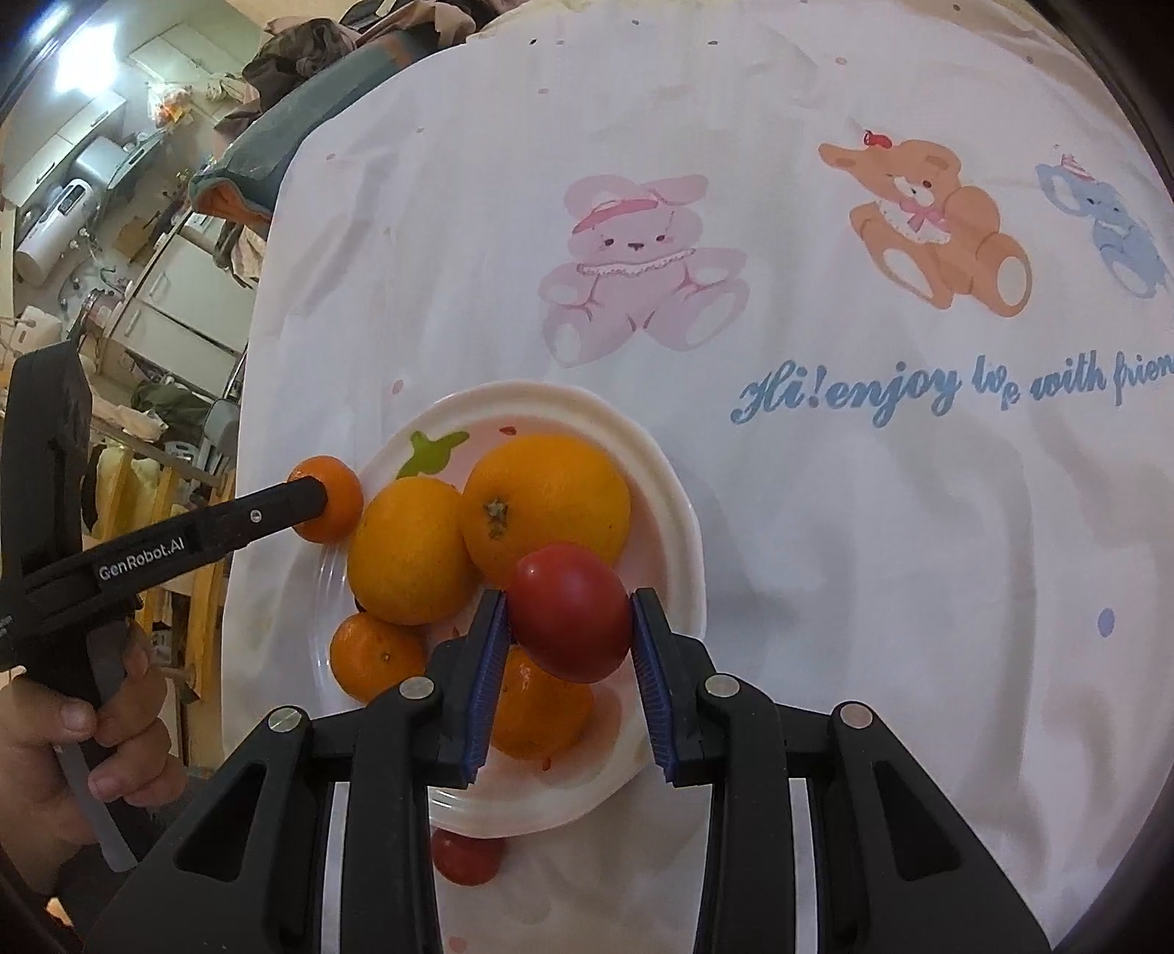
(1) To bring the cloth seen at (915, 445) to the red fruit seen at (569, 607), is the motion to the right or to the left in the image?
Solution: left
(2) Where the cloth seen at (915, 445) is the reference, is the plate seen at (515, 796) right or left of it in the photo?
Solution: left
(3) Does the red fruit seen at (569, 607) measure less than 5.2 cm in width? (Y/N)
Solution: Y
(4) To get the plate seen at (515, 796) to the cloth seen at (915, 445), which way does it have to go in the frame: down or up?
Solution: up
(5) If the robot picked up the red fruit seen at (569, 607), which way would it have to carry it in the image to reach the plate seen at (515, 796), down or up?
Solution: down
